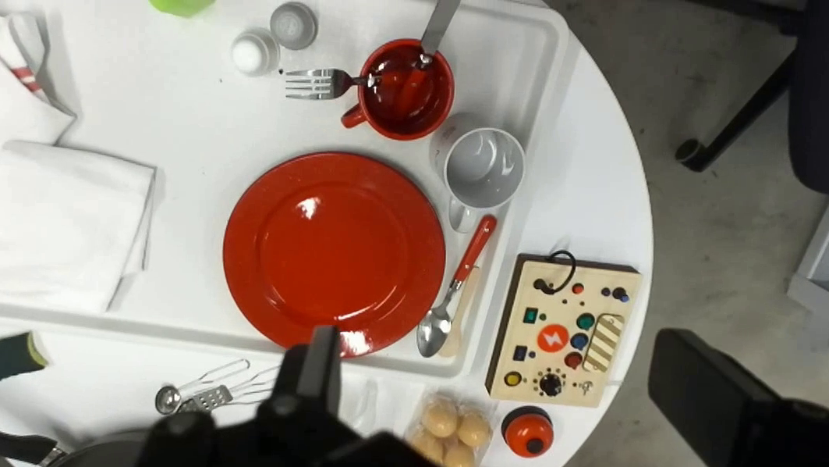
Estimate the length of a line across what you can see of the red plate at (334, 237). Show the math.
True size ≈ 25.2 cm
Edge pixels: (225, 235), (443, 270)
Apparent size = √((443 − 225)² + (270 − 235)²) = 221 px
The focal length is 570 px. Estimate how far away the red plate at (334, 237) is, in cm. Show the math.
Depth = focal length × true size ÷ apparent size = 570 × 25.2 ÷ 221 = 65.0 cm
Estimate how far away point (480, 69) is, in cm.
60.0
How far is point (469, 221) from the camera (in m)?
0.606
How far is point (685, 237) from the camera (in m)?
1.489
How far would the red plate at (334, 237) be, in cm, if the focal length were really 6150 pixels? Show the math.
Depth = focal length × true size ÷ apparent size = 6150 × 25.2 ÷ 221 = 701.3 cm
